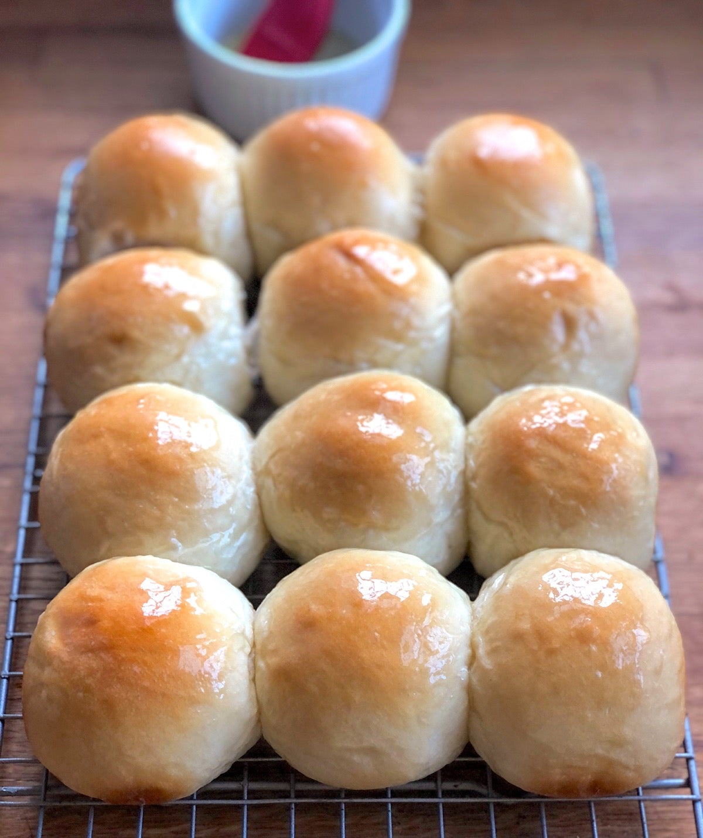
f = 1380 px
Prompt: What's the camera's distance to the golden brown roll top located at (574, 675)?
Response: 37.9 centimeters

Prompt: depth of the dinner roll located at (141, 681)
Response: 37.7 centimeters

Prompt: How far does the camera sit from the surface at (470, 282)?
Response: 46.8 centimeters

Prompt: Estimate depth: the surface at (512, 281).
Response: 45.7 centimeters

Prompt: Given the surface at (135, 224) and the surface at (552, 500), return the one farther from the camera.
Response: the surface at (135, 224)

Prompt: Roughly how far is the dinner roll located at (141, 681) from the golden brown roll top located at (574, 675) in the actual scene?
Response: 11.9 centimeters

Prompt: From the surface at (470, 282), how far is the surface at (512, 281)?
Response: 1.7 centimeters

